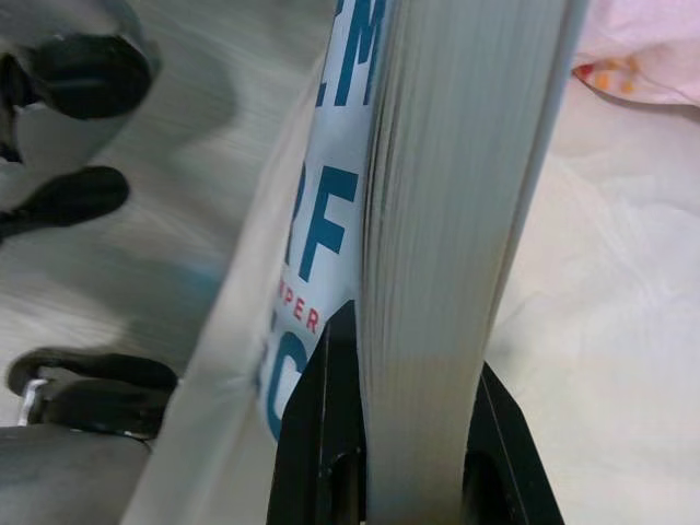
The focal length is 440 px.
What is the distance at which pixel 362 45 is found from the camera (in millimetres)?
123

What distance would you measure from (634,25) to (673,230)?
0.315ft

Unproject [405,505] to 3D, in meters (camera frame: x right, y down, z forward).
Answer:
(0.008, 0.035, 0.063)

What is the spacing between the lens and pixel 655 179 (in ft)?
0.708

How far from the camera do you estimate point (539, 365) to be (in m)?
0.180

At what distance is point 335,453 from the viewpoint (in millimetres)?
63

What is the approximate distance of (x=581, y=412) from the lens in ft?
0.583

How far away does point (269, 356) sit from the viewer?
0.506ft

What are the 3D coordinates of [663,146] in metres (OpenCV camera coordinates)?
(0.156, -0.055, 0.221)

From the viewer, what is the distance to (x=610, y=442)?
6.98 inches

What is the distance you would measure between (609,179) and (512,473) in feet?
0.623

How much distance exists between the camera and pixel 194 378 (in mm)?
161

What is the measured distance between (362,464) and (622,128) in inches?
8.81

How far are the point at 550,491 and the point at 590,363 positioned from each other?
0.463 feet

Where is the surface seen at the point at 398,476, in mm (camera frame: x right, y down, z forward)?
(7, 30, 61)

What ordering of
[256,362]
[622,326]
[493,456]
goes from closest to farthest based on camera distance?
[493,456], [256,362], [622,326]

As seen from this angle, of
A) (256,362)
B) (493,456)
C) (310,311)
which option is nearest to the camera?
(493,456)

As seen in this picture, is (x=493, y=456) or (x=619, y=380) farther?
(x=619, y=380)

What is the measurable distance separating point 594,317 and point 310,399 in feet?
0.532

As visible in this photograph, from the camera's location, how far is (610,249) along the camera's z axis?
20.1 centimetres

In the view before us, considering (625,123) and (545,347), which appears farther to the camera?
(625,123)

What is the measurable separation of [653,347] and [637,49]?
0.467 ft
